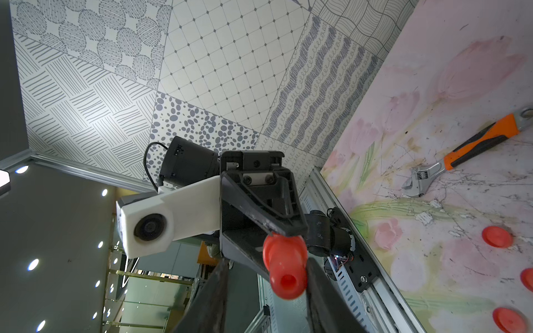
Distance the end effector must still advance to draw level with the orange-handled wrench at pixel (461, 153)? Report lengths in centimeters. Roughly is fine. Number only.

22

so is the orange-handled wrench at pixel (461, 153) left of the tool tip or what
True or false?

False.

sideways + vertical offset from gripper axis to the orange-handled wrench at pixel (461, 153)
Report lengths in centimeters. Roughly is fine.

right: 33, then down: 4

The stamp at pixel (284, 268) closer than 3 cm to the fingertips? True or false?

True.

